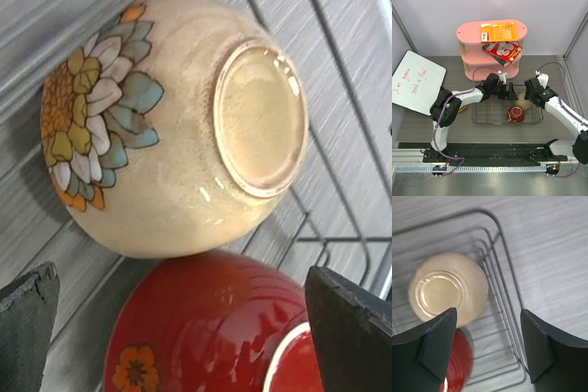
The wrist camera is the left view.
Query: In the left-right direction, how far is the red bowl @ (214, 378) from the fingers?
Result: 0.4 inches right
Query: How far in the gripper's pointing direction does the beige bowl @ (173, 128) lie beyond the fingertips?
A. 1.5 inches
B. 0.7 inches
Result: A
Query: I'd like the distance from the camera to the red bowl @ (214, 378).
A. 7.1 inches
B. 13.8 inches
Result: A
